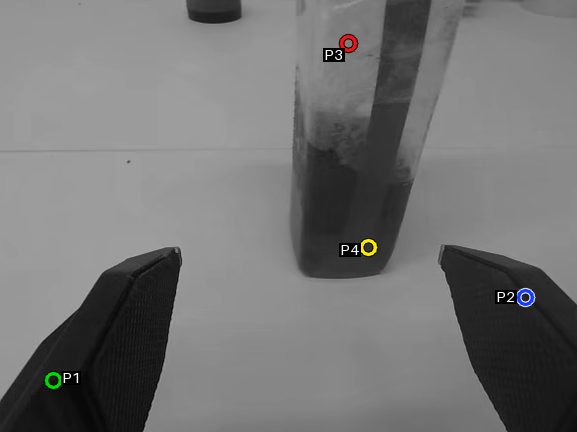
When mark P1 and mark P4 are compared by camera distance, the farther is mark P4.
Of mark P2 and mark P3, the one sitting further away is mark P3.
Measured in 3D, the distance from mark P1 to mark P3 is 11.3 centimeters.
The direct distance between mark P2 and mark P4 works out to 10.1 centimeters.
